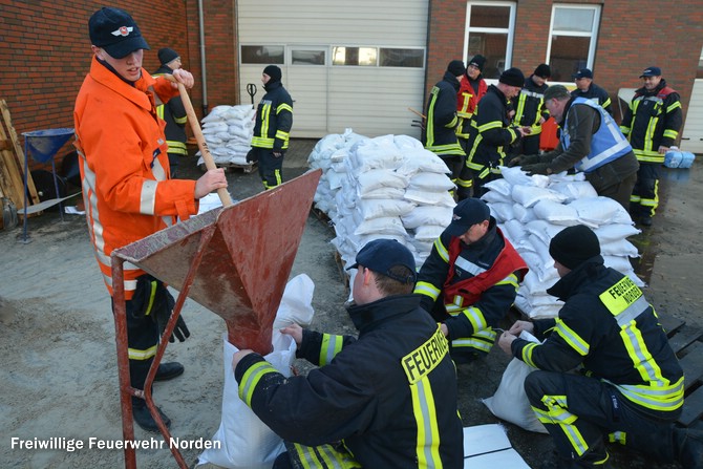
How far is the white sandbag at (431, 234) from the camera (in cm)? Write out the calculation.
Edge pixels: (415, 230), (444, 230)
True size ≈ 24.9 cm
Apparent size = 444 − 415 = 29 px
Focal length ≈ 500 px
Distance from the camera = focal length × true size ÷ apparent size = 500 × 24.9 ÷ 29 = 429.3 cm
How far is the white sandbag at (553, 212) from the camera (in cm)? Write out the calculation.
Edge pixels: (532, 208), (580, 222)
True size ≈ 39.7 cm
Apparent size = √((580 − 532)² + (222 − 208)²) = 50 px
Distance from the camera = focal length × true size ÷ apparent size = 500 × 39.7 ÷ 50 = 397.0 cm
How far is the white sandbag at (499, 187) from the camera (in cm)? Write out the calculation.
Edge pixels: (483, 185), (510, 196)
True size ≈ 27.6 cm
Apparent size = √((510 − 483)² + (196 − 185)²) = 29 px
Distance from the camera = focal length × true size ÷ apparent size = 500 × 27.6 ÷ 29 = 475.9 cm
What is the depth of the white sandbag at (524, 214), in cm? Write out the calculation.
Edge pixels: (514, 217), (536, 217)
True size ≈ 18.8 cm
Apparent size = 536 − 514 = 22 px
Distance from the camera = focal length × true size ÷ apparent size = 500 × 18.8 ÷ 22 = 427.3 cm
